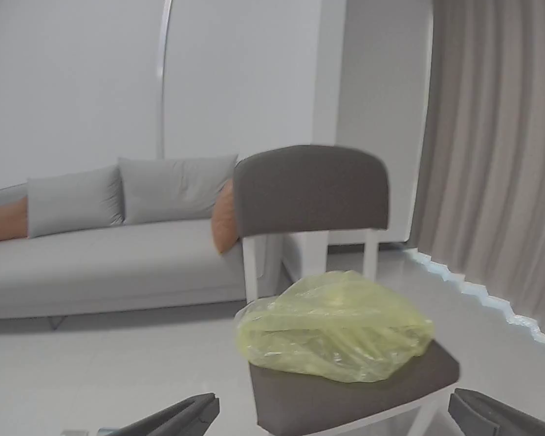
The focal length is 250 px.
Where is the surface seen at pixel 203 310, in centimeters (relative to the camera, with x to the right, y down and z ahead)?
(-39.1, 48.3, 131.8)

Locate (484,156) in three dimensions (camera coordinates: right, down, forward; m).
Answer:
(1.372, -0.489, 1.336)

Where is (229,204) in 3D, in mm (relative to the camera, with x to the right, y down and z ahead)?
(-171, -56, 1044)

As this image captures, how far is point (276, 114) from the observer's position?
67.48 inches

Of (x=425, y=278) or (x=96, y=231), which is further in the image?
(x=425, y=278)

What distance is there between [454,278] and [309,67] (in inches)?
66.89

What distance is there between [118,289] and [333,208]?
102.0 centimetres

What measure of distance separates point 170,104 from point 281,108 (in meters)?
0.736

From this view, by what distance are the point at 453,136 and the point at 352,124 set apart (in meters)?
0.782

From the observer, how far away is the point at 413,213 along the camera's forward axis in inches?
81.68

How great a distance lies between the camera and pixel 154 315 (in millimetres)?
1273

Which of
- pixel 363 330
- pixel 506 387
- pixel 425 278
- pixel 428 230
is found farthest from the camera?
pixel 428 230

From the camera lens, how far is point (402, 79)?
180.5 centimetres

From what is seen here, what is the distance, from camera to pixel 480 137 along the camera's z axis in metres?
1.345

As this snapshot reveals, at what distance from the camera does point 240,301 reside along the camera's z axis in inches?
54.50

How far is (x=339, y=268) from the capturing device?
177.3 cm

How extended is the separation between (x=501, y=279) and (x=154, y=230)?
2.080 metres

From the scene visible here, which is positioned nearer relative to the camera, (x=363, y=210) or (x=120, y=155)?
(x=363, y=210)

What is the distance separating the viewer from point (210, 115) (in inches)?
67.59

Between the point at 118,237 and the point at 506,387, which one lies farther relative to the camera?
the point at 118,237

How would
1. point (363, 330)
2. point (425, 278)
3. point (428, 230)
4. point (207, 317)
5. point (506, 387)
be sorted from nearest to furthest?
point (363, 330) → point (506, 387) → point (207, 317) → point (425, 278) → point (428, 230)

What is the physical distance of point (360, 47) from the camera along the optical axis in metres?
1.697

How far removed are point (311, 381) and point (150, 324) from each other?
1.127 m
